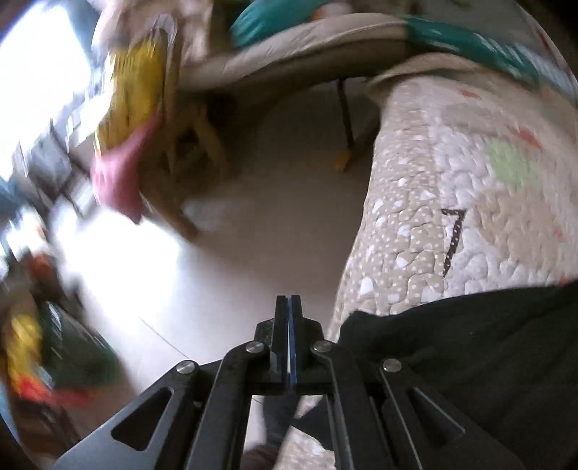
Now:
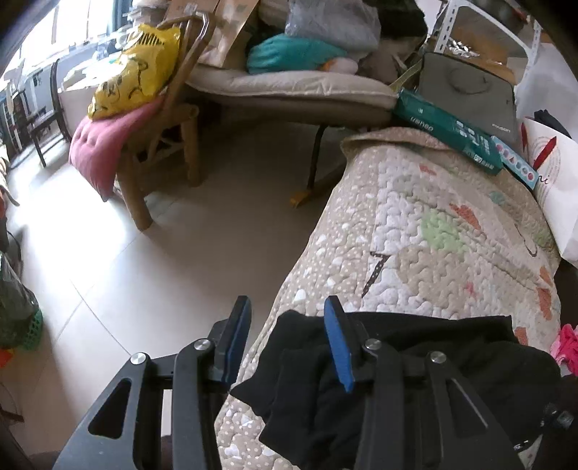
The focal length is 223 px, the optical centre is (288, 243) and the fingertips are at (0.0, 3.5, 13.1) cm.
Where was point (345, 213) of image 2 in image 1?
[397, 166]
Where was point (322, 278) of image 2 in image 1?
[389, 258]
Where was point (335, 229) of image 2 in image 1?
[391, 189]
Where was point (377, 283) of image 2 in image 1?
[459, 253]
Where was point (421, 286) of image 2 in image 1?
[510, 244]
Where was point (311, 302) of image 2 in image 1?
[381, 294]
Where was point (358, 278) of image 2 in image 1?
[435, 249]
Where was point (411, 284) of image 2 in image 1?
[499, 244]
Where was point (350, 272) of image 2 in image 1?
[423, 243]
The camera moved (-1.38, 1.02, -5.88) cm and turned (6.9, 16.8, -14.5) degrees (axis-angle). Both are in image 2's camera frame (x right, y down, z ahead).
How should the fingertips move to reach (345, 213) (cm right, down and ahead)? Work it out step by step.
Match in image 1: (397, 166)
Lens distortion: too large to triangulate
Estimated depth ≈ 31.1 cm
Right of the camera ≈ 8.2 cm
Down from the camera ≈ -4.3 cm
From the fingertips = (right, down, depth) - fingertips = (8.2, -4.3, 31.1) - (0.0, 3.5, 13.1) = (8.2, -7.8, 18.0) cm
Between the fingers? no
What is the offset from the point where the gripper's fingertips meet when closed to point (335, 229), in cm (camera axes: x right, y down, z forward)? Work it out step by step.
Match in image 1: (391, 189)
Lens distortion: too large to triangulate
Estimated depth ≈ 29.6 cm
Right of the camera ≈ 6.4 cm
Down from the camera ≈ -1.9 cm
From the fingertips = (right, down, depth) - fingertips = (6.4, -1.9, 29.6) - (0.0, 3.5, 13.1) = (6.4, -5.4, 16.5) cm
Between the fingers? no
